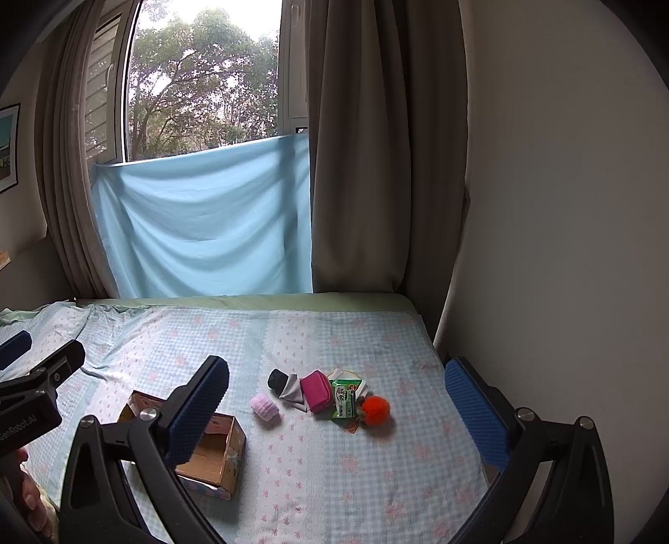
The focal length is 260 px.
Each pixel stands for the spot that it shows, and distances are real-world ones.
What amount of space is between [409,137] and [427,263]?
19.04 inches

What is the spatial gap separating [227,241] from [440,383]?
107.0 cm

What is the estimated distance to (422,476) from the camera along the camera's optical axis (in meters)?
0.43

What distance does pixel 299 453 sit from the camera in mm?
503

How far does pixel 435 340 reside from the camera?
1.12m

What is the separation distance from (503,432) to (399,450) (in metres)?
0.56

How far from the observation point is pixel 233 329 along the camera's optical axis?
2.805ft

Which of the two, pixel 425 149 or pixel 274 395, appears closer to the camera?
pixel 274 395

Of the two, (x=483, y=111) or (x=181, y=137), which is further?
(x=181, y=137)

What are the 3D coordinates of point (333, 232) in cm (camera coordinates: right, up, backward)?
(-0.5, 20.3, -93.7)

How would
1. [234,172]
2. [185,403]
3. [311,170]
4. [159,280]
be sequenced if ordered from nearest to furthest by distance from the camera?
[185,403] < [311,170] < [234,172] < [159,280]

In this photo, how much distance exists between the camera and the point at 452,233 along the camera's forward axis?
875mm

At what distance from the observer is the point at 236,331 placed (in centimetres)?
85.1

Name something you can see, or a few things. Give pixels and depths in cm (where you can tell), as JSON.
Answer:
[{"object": "wall", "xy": [565, 209]}, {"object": "open cardboard box", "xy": [213, 456], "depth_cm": 46.4}, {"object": "pale pink roll", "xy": [264, 407], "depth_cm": 56.1}, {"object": "orange pompom", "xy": [375, 411], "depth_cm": 54.0}, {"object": "green tissue pack", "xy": [345, 401], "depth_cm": 56.8}, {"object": "magenta pouch", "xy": [317, 391], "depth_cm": 60.9}]

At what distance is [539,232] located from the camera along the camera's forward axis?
47.1cm

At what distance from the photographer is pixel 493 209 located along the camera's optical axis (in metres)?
0.66

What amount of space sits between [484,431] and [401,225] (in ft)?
2.94

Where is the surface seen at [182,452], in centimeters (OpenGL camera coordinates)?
(-5.3, -5.8, -6.4)
